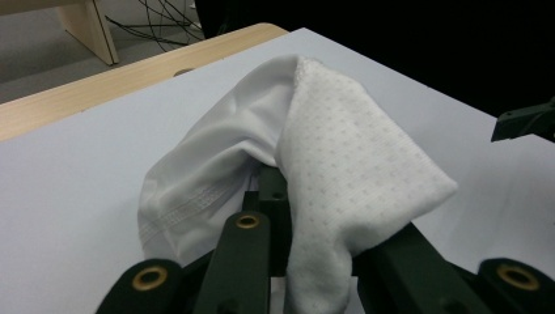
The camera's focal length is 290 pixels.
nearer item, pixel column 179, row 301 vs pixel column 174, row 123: Pixel column 179, row 301.
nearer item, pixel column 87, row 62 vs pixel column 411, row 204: Pixel column 411, row 204.
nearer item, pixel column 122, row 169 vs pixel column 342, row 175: Pixel column 342, row 175.
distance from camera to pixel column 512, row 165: 34 centimeters.
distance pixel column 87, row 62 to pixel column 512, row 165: 194 centimeters.
